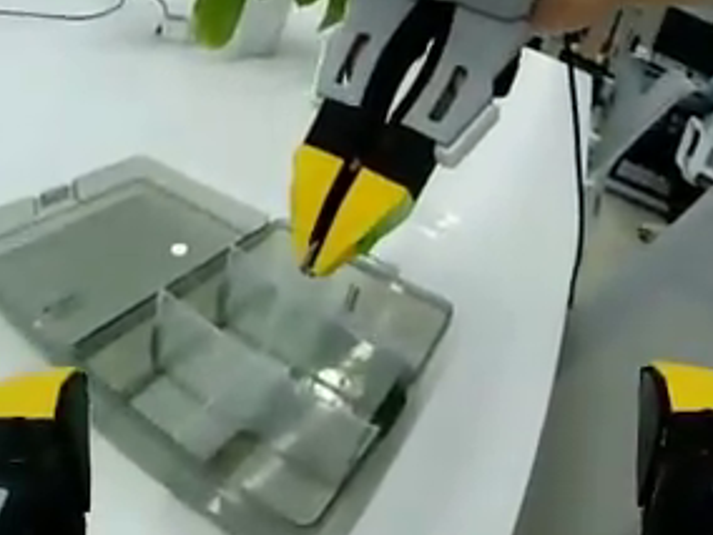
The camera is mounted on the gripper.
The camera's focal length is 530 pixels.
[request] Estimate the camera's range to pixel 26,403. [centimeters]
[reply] 8.2
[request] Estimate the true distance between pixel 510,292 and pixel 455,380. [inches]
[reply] 4.8
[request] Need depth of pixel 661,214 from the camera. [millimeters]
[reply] 2738
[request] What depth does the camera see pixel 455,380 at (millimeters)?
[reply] 312
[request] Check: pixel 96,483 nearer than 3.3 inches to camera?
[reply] nope
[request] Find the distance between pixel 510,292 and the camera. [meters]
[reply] 0.407
